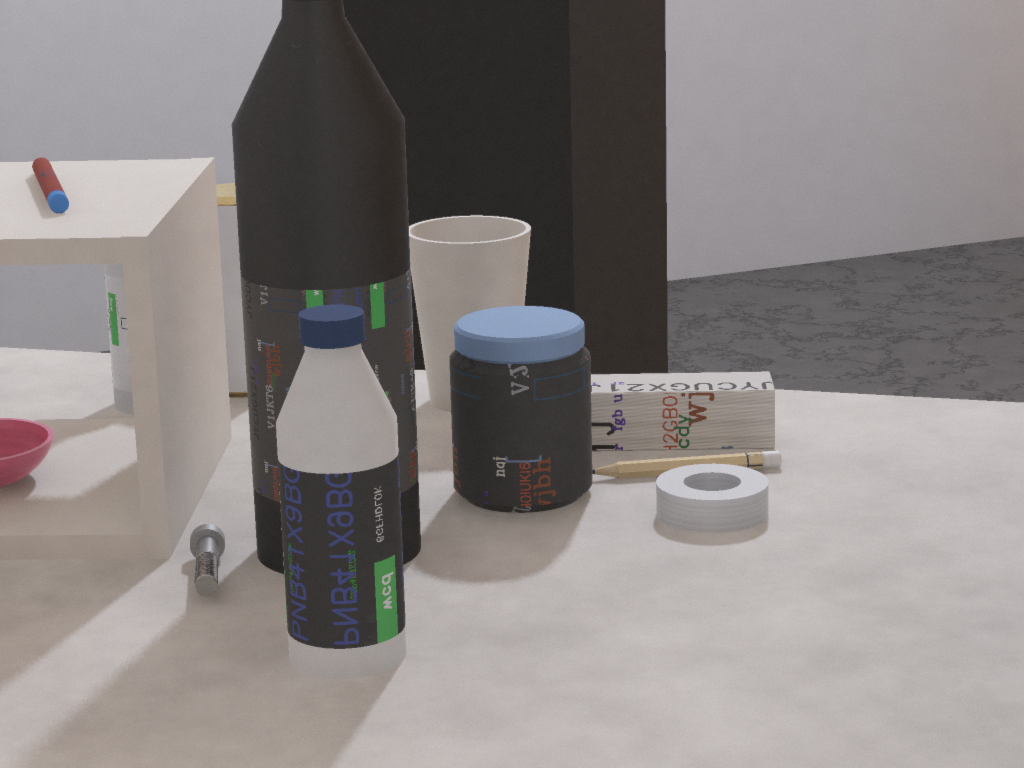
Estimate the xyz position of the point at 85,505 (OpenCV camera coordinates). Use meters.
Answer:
(-0.236, 0.067, 1.297)

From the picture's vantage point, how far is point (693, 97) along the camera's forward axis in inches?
184.26

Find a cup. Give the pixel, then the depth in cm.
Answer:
(462, 282), 145.8 cm

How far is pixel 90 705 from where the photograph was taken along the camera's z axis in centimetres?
107.2

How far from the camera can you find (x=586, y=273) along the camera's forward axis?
9.426 feet

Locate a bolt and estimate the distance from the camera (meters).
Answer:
(207,557), 1.210 meters

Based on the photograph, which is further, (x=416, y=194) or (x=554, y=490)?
(x=416, y=194)

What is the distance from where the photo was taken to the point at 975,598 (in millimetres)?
1170

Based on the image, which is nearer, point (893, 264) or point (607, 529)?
point (607, 529)

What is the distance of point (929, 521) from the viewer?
4.195 feet

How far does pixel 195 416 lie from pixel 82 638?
0.214 metres

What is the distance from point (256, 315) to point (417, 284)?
295 mm

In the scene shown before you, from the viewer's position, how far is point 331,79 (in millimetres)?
1159

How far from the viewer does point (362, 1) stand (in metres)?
2.787

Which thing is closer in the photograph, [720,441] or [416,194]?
[720,441]

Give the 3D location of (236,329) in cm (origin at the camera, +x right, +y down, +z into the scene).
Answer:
(-17.9, -3.5, 152.1)

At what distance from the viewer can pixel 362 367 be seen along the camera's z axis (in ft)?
3.519

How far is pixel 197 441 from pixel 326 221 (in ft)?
0.738

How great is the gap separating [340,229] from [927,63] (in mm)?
3860
